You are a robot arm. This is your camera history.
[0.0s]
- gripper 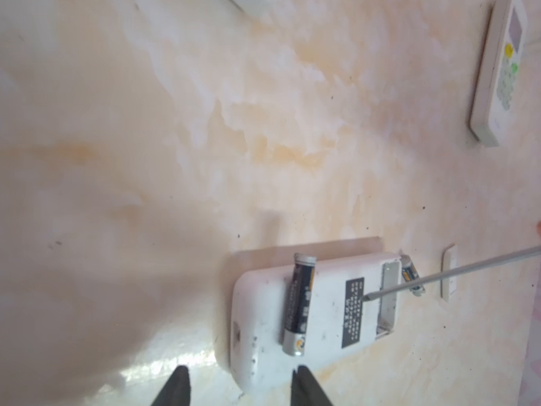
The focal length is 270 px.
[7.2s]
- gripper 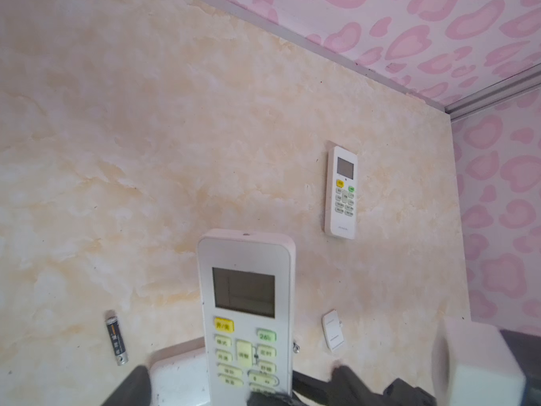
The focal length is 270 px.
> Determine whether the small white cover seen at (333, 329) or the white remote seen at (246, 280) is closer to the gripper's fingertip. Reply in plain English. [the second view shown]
For the small white cover seen at (333, 329) versus the white remote seen at (246, 280), the item nearer the tool tip is the white remote.
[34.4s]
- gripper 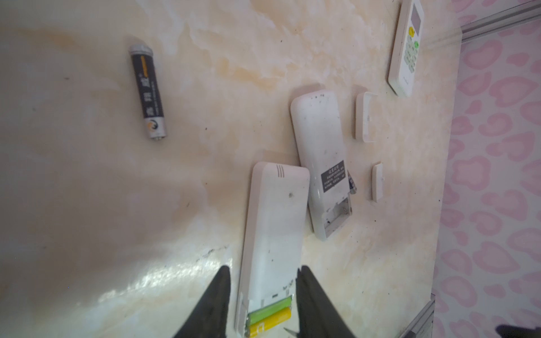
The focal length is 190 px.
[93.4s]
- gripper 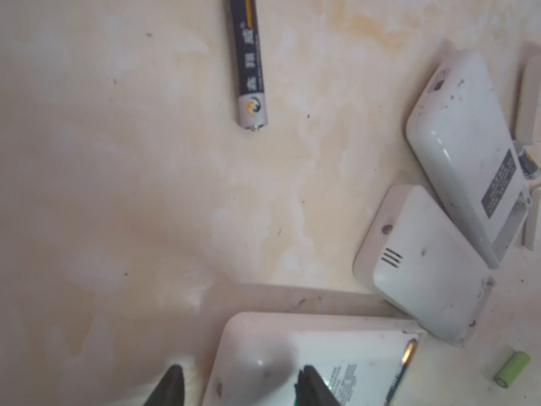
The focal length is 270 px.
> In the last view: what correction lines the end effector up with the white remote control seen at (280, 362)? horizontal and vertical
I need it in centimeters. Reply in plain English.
Pointing the fingers straight at the white remote control seen at (280, 362) calls for a shift of 1.6 centimetres to the right and 0.3 centimetres up.
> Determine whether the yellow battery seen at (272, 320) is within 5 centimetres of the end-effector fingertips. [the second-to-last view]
no
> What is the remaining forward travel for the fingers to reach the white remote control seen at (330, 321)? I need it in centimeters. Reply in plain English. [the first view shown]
The approach-axis offset between the TCP and the white remote control seen at (330, 321) is 4.6 centimetres.
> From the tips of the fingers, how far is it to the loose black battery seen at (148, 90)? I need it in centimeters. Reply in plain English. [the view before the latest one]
The straight-line distance between the gripper tips and the loose black battery seen at (148, 90) is 10.5 centimetres.
